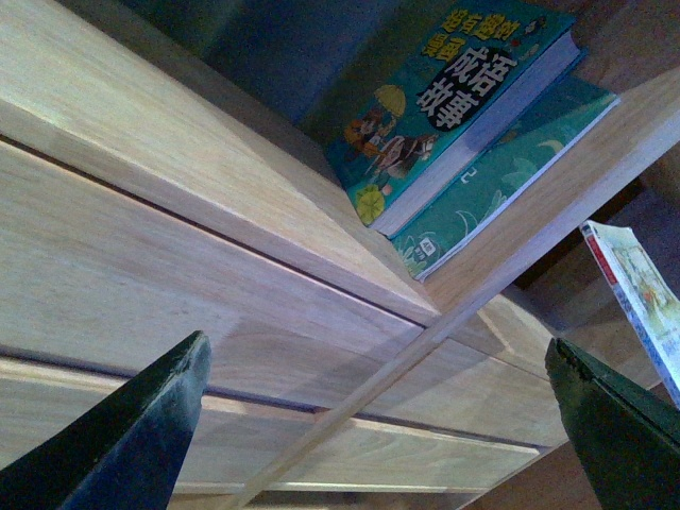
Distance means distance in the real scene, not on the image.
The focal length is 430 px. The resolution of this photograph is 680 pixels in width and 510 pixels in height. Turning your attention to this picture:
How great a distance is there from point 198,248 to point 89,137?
8.0 centimetres

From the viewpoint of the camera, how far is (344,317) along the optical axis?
333mm

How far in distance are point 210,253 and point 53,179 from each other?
8.7 cm

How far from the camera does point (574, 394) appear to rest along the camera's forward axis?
0.297 ft

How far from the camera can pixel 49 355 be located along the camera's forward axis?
0.27 m

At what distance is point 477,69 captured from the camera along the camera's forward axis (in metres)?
0.40

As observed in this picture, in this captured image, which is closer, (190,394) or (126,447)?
(126,447)

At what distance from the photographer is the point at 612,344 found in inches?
31.26

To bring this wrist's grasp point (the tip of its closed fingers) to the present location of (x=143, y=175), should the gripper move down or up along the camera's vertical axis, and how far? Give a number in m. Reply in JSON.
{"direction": "up", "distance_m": 0.064}

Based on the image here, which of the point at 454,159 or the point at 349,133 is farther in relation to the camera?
the point at 349,133

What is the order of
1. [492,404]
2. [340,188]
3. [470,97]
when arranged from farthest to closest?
1. [492,404]
2. [340,188]
3. [470,97]

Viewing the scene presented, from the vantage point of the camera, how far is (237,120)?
0.38 m

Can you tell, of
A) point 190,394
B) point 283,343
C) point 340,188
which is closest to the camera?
point 190,394

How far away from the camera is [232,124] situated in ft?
1.20

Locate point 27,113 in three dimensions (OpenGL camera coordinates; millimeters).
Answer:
(-134, 63, -180)

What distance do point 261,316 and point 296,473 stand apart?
306mm

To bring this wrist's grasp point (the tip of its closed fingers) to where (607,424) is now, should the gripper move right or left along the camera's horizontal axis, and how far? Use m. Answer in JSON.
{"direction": "right", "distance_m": 0.043}

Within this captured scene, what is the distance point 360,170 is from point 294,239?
0.21 m

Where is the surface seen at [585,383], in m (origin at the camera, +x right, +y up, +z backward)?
(0.050, -0.025, -0.086)

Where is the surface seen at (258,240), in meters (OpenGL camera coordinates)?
(-0.050, 0.012, -0.261)

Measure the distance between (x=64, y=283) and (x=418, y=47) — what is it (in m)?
0.44

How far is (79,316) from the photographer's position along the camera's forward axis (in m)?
0.26

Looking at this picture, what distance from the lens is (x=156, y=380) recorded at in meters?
0.08

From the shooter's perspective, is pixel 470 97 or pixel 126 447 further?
pixel 470 97

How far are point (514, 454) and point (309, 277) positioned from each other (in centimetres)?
65.3

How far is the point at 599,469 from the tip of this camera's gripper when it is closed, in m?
0.05

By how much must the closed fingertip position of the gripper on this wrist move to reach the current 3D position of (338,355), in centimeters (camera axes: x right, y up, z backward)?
(-1.0, -6.0, -26.4)
